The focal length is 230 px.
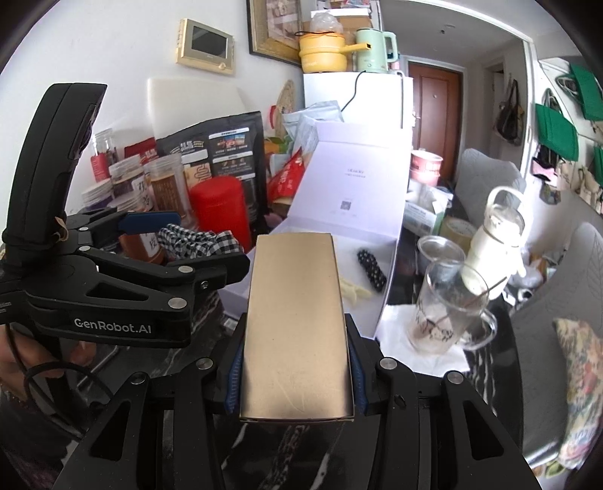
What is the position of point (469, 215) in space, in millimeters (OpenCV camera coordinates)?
(585, -140, 619)

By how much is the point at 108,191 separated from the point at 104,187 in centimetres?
1.1

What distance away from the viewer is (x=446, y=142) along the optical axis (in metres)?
2.832

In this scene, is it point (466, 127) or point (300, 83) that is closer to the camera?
point (300, 83)

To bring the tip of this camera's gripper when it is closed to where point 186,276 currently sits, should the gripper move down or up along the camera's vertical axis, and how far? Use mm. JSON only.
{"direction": "up", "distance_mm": 28}

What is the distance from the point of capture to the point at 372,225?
40.5 centimetres

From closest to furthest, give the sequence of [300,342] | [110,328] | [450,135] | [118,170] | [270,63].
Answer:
1. [110,328]
2. [300,342]
3. [118,170]
4. [270,63]
5. [450,135]

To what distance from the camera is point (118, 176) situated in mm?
268

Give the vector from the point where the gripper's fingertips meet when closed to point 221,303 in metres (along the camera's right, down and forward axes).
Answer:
(-0.125, 0.040, 0.234)

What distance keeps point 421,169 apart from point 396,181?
12.1 centimetres

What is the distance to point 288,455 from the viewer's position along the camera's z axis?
17.7cm

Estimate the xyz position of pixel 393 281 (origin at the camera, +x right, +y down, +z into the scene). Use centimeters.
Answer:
(17.0, 4.3, 38.3)

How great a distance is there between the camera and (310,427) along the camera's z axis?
0.203 meters

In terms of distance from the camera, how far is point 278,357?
9.0cm

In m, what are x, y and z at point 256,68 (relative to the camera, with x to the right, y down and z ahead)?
(-0.153, -0.724, 0.667)

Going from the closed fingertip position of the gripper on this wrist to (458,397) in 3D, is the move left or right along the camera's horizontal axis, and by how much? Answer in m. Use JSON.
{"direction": "right", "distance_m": 0.054}

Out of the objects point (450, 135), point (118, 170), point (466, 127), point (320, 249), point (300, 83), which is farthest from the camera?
point (450, 135)

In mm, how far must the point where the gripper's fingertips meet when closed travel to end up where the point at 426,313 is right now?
178

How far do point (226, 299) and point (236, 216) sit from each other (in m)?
0.159

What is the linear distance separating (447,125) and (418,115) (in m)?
0.504

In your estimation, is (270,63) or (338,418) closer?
(338,418)

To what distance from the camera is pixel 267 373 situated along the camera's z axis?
0.085 m

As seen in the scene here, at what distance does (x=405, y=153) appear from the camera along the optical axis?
438 mm

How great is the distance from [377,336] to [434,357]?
0.089 m

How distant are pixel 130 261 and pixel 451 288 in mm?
317

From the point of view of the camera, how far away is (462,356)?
242mm

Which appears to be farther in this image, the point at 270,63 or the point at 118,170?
the point at 270,63
